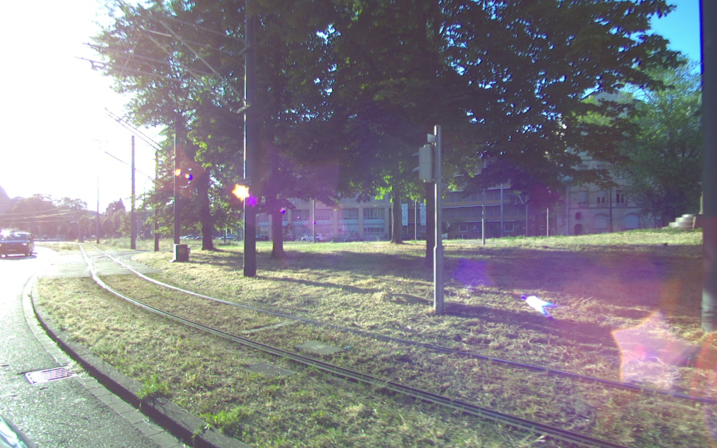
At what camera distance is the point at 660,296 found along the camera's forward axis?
7.56 m

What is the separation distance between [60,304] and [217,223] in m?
17.2

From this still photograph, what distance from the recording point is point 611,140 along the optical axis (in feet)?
28.1

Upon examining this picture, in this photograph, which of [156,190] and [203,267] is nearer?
[203,267]

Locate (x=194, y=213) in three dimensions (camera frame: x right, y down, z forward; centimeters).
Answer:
(-951, -55, 2392)

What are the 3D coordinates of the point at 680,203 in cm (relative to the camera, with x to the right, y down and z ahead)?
(3435, -215, 4585)

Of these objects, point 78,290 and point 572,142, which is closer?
point 572,142

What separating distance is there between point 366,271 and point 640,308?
7.28 meters

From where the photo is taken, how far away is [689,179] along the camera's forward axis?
44756 millimetres

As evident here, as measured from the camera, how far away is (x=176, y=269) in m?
17.1

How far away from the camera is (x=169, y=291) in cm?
1122

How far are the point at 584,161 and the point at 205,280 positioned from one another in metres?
10.8

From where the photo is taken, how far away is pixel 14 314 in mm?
8243

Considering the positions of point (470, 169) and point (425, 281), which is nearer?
point (425, 281)

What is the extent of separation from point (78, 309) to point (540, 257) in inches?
515

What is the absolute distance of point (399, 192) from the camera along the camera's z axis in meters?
21.7

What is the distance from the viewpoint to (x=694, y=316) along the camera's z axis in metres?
6.11

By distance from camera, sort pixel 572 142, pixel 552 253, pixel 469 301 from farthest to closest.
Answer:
pixel 552 253 > pixel 572 142 > pixel 469 301

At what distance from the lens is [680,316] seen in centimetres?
616

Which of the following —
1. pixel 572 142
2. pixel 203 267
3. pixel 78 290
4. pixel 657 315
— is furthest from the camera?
pixel 203 267

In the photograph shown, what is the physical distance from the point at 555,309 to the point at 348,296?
400cm

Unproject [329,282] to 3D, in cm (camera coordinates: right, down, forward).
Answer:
(-76, 146, 1078)

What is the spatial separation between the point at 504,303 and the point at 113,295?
9.15 metres
